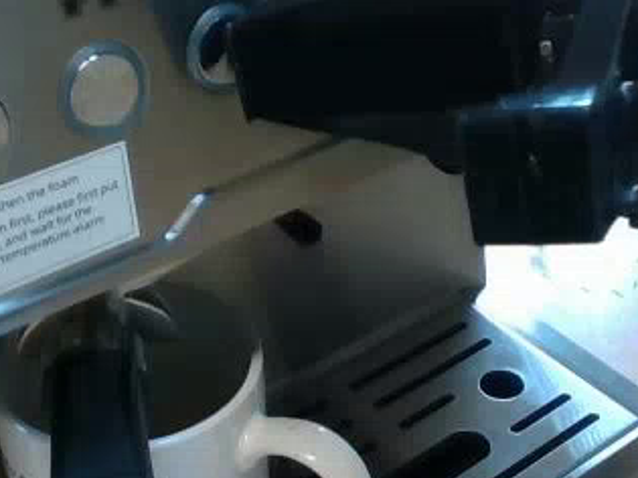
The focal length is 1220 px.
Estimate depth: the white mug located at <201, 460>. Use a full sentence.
The distance between the lens and the white mug located at <201, 460> is 35.4 centimetres.
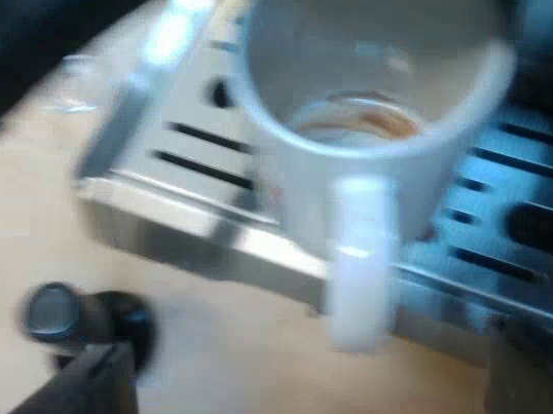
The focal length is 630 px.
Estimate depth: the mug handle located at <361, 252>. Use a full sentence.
The distance between the lens and the mug handle located at <361, 252> is 17.0 centimetres.
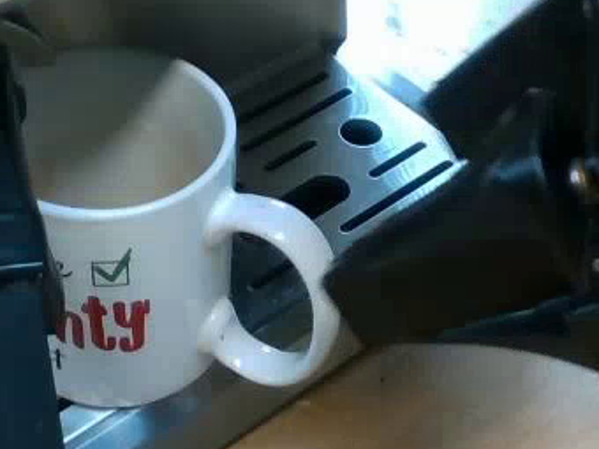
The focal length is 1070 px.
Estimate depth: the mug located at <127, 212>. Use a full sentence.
The distance between the lens and the mug located at <127, 212> is 30.2 centimetres.
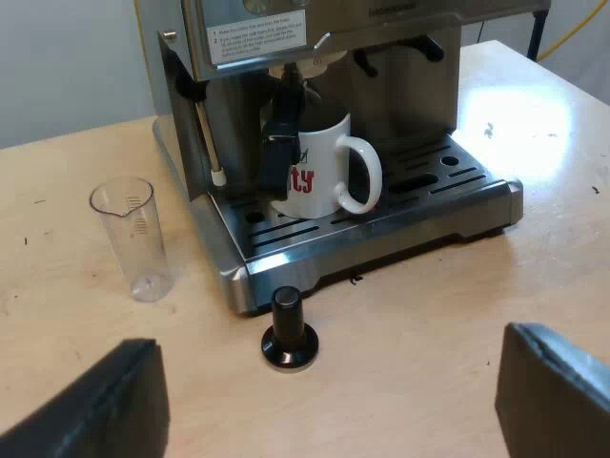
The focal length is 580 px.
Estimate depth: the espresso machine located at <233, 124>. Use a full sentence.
The distance between the lens and the espresso machine located at <233, 124> is 54.0 centimetres.
